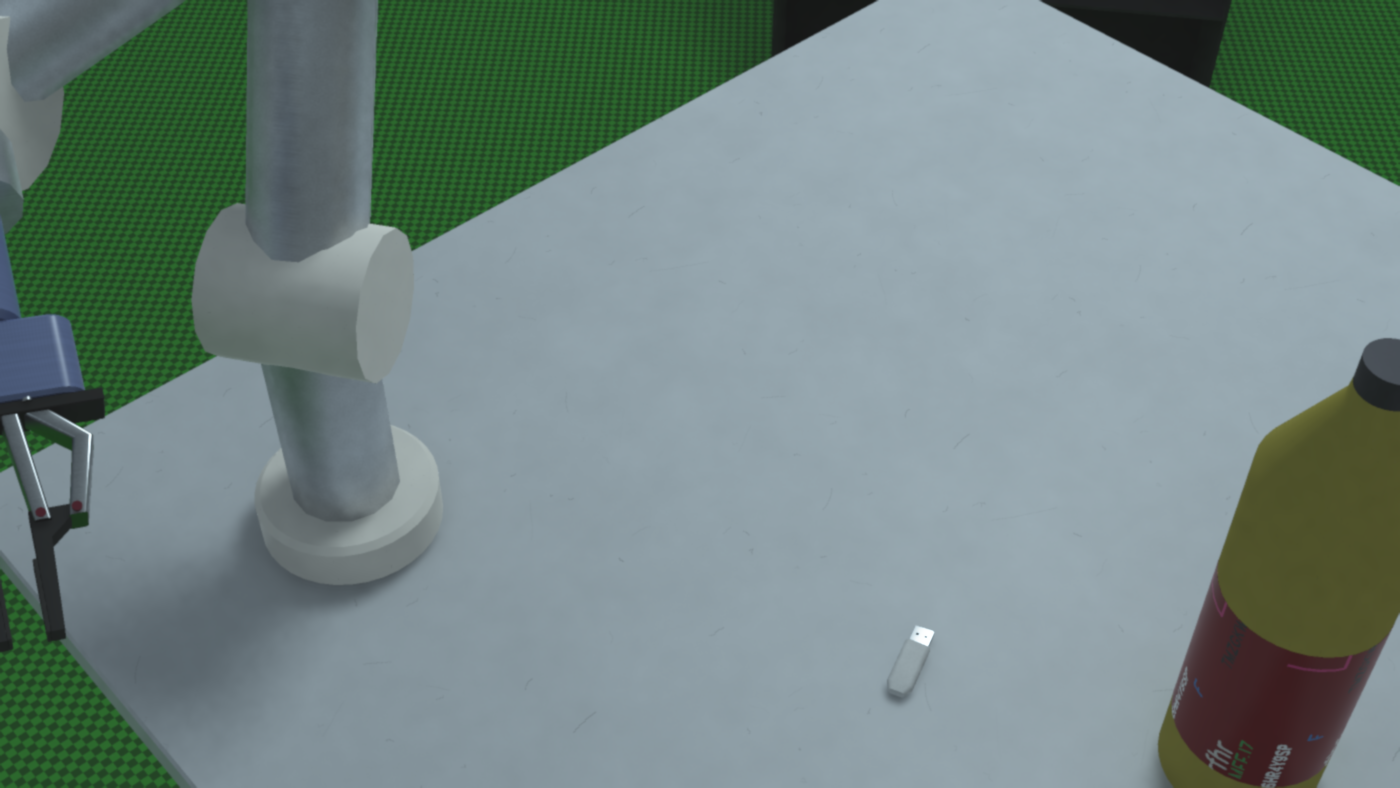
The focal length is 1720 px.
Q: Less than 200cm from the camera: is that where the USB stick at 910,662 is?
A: yes
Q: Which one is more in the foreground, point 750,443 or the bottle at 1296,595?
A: the bottle at 1296,595
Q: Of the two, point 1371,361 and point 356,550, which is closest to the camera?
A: point 1371,361
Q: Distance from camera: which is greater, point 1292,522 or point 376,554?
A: point 376,554
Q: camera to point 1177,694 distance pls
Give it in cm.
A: 93.4cm
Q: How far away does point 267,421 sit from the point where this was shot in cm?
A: 115.3cm
